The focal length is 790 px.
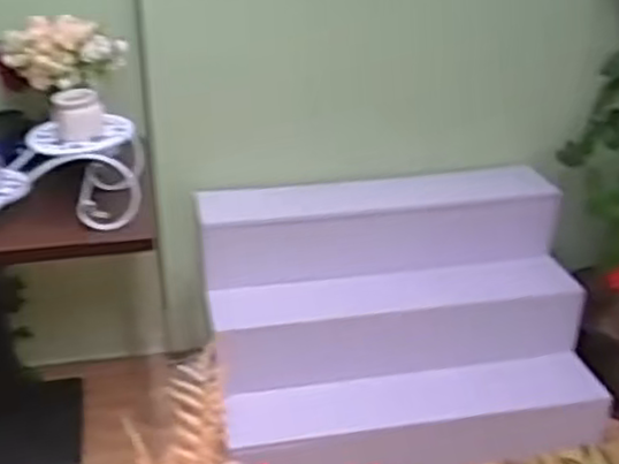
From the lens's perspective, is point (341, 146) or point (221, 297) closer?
point (341, 146)

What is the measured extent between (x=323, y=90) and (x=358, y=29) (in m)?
0.178

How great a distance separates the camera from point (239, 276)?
282.3 centimetres

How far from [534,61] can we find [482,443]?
1.057 meters

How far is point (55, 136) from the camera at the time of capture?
5.186 ft

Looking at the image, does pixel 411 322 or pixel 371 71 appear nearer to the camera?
pixel 371 71

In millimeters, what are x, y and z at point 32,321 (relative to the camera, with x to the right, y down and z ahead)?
(-771, 250, 2176)

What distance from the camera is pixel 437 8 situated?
2366mm

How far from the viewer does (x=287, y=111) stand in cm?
210.1

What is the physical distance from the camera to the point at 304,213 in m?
2.671

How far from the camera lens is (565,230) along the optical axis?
2.135 metres

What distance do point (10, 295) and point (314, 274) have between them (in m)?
1.086

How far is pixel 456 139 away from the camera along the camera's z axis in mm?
2334

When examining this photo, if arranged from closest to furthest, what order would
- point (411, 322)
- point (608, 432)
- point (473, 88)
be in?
1. point (608, 432)
2. point (473, 88)
3. point (411, 322)

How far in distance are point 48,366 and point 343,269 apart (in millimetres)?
1041

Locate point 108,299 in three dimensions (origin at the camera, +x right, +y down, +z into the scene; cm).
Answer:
(-56.5, 19.1, 220.4)

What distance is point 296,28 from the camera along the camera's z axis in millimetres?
2004

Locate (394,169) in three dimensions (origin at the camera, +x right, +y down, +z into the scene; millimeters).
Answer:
(248, -182, 2339)

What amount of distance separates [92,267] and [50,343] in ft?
0.815

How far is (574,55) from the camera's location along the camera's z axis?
2.122m

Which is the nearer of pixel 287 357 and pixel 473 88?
pixel 473 88

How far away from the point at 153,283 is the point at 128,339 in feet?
0.536

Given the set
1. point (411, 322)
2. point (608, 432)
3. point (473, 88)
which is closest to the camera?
point (608, 432)
